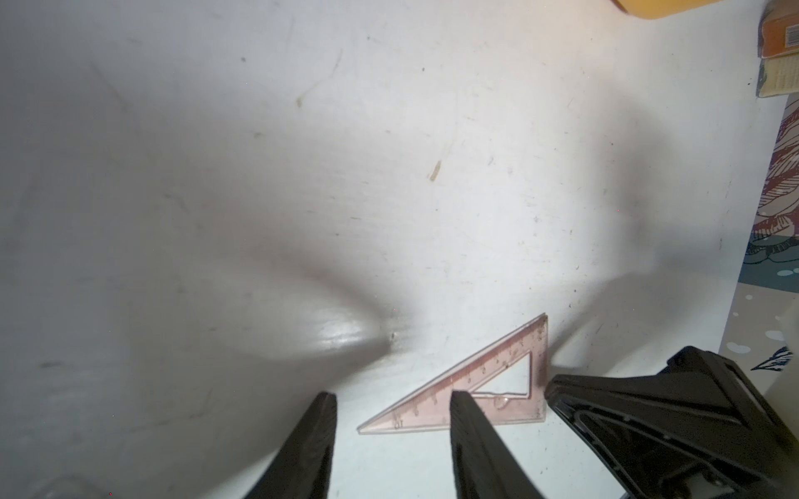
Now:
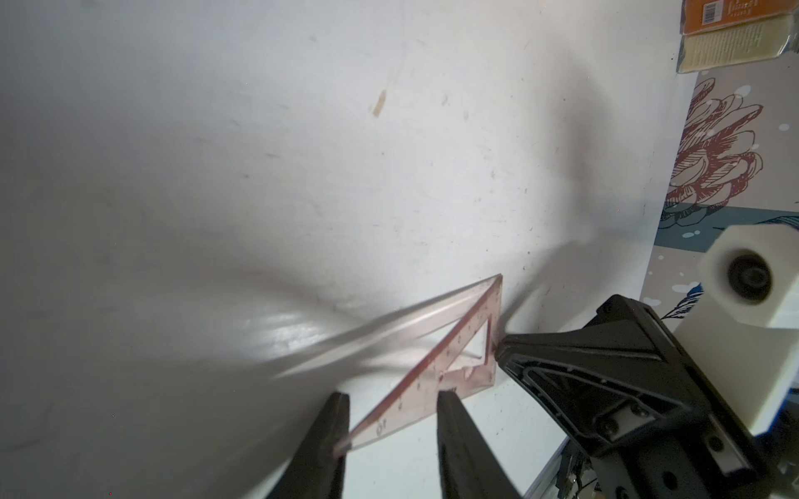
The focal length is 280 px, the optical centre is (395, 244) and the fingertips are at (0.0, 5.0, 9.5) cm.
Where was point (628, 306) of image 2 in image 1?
[703, 361]
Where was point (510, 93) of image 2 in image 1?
[554, 146]
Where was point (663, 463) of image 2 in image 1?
out of view
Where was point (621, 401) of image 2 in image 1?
[691, 464]
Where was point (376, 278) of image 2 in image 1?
[428, 311]
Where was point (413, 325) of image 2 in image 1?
[457, 353]
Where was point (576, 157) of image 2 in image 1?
[629, 195]
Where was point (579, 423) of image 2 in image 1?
[642, 483]
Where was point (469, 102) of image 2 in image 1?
[513, 159]
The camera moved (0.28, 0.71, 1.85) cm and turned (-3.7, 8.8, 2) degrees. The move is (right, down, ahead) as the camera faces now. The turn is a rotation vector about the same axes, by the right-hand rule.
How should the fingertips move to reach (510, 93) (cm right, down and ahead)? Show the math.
Match in image 1: (554, 146)
Lens distortion: small
Corrected for the turn = (554, 146) rotated by (3.7, -8.8, -2) degrees = (501, 128)
Parallax in y = 128 - 93 = 35 px
Pixels from centre = 128 - 244 = -116 px
Depth = (focal length × move down - pixels from centre × move ahead) / parallax = (280 × 0.71 - (-116) × 1.85) / 35 = (198.8 - (-214.6)) / 35 = 413.4 / 35 = 11.8 cm
Right of the camera ≈ 4.9 cm
Down from the camera ≈ -6.0 cm
Offset = (right, down, depth) - fingertips = (4.9, -6.0, 11.8) - (0.0, 5.0, 9.5) = (4.9, -11.0, 2.3) cm
Would the fingertips close on that exact spot? no
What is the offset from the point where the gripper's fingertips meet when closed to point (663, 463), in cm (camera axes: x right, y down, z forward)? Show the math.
Match in image 1: out of view, so can't triangulate
Depth ≈ 13.4 cm
Right of the camera ≈ 12.9 cm
Down from the camera ≈ 9.9 cm
Offset = (right, down, depth) - fingertips = (12.9, 9.9, 13.4) - (0.0, 5.0, 9.5) = (12.9, 4.9, 3.9) cm
Would the fingertips close on that exact spot? no
